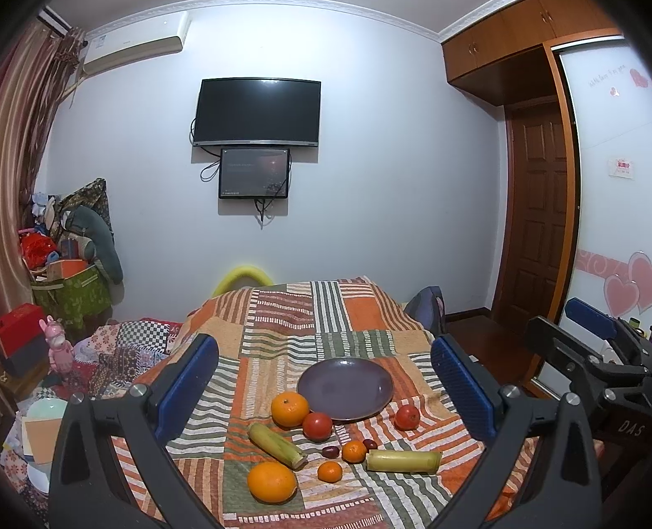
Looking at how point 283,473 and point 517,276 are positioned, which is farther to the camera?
point 517,276

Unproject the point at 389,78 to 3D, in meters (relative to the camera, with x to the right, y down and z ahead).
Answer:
(0.447, -1.306, 1.410)

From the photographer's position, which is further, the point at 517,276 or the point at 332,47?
the point at 517,276

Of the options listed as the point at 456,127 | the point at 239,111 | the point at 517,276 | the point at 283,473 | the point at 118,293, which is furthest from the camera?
the point at 517,276

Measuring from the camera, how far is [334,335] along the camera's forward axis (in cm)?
69.3

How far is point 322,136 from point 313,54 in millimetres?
622

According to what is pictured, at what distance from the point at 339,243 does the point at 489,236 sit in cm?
141.8

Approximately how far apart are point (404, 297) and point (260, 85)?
1.725 metres

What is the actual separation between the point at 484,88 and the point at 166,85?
7.641 feet

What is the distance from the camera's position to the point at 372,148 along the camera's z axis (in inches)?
59.35

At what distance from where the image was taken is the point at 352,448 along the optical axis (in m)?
0.301

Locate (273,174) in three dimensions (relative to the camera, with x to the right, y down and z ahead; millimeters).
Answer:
(-288, -492, 1326)

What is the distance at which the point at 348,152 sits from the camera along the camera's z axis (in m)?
1.479

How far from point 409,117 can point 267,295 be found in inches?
60.69

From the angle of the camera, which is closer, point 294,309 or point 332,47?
point 294,309

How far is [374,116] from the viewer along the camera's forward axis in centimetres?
145.8

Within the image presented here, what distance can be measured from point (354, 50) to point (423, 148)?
866 millimetres

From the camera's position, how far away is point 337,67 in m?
1.316

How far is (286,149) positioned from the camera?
1.315m

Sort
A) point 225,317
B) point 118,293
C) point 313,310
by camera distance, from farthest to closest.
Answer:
point 118,293 > point 313,310 > point 225,317

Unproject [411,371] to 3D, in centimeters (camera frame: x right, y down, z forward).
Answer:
(19.6, 24.5, 52.7)

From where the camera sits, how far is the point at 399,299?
1.822m

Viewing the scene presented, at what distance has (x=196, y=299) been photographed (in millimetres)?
1452
